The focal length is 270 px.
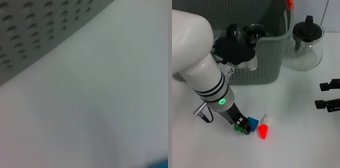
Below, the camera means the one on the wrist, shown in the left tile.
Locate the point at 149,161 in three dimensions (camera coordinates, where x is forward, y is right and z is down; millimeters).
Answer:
(193, 47, 55)

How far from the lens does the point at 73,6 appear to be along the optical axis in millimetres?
148

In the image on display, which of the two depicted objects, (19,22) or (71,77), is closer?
(19,22)

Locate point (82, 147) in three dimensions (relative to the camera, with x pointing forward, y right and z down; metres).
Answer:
(0.190, -0.001, 0.045)

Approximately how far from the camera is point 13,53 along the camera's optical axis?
0.145 metres

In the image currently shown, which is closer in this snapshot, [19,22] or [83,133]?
[19,22]

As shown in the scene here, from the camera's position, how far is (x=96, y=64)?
203 mm

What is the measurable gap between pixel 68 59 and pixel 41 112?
4.4 centimetres

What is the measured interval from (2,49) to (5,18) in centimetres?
2.7

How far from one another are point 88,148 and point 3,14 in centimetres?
11.8

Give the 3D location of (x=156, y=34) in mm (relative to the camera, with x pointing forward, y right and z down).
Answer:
(213, 57, -39)

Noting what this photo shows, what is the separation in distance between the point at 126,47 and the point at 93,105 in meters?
0.053

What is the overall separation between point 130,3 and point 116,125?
0.320 feet

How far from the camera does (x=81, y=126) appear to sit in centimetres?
19.3

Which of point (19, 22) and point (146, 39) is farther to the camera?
point (146, 39)

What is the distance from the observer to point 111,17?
212mm

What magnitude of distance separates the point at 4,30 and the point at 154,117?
129 mm

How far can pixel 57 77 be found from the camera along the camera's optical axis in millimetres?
198

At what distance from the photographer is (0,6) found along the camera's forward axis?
97 millimetres

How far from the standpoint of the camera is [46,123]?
7.51 inches

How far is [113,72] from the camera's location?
203mm
